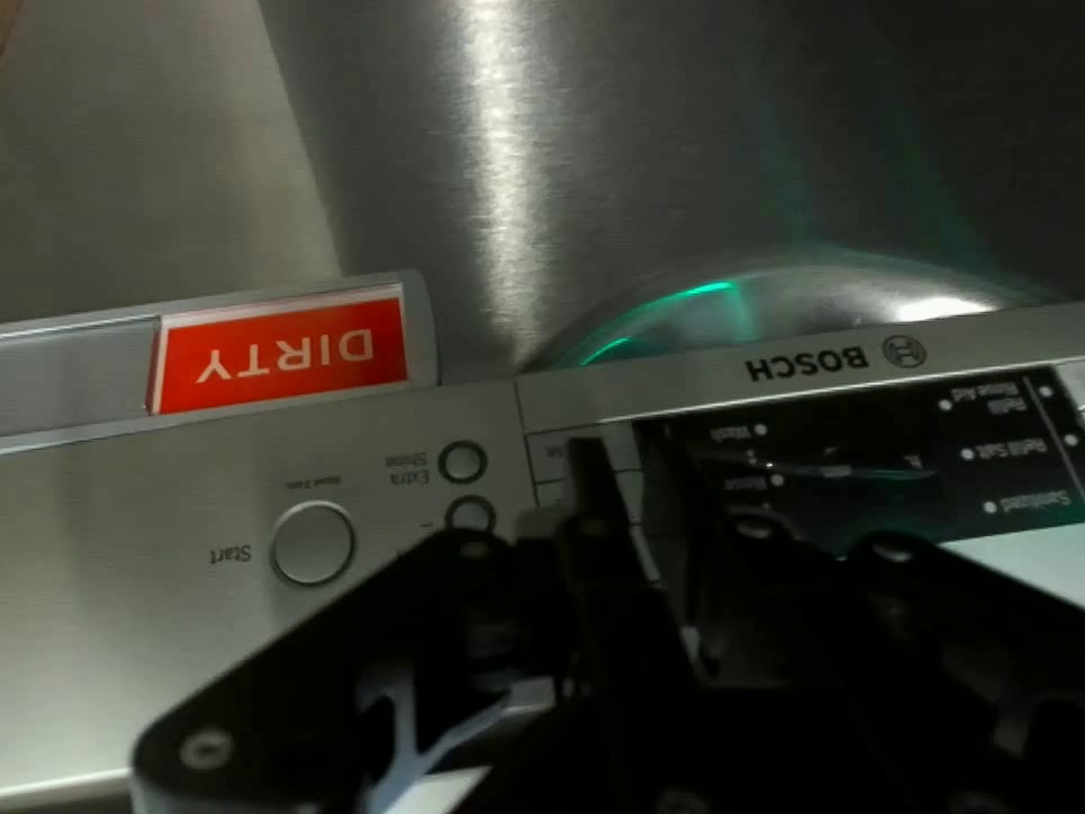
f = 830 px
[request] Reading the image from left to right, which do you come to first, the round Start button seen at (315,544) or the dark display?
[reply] The round Start button.
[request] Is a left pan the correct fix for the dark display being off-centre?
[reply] No.
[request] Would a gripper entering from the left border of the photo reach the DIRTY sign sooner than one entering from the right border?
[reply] Yes.
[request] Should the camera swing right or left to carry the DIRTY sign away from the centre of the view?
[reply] Right.
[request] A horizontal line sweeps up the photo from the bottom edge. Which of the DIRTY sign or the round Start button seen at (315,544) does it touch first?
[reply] The round Start button.
